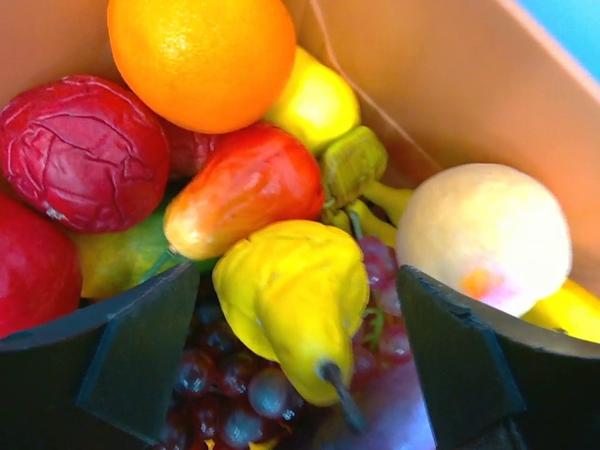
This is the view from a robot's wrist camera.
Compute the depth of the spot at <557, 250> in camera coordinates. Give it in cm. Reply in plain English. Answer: Approximately 15.5cm.
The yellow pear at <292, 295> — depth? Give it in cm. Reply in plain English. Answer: 12.5cm or so.
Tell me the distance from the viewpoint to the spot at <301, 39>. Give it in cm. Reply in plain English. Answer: Depth: 20.2cm.
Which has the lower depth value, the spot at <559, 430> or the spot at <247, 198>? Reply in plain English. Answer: The spot at <559, 430> is nearer the lens.
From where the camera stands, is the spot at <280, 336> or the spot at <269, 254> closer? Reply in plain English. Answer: The spot at <280, 336> is closer.
